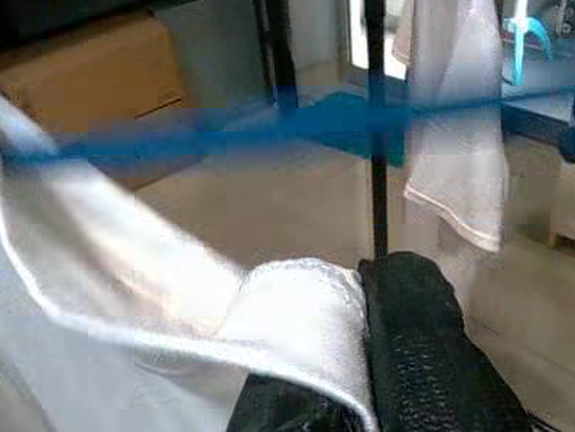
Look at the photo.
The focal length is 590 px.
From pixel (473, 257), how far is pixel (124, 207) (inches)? approx. 22.2 in
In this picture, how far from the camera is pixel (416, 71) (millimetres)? approx. 740 mm
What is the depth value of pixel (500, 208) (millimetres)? approx. 560 mm
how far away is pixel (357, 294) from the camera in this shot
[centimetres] approx. 7.8 cm
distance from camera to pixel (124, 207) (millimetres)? approx. 135 mm
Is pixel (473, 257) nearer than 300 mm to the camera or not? no
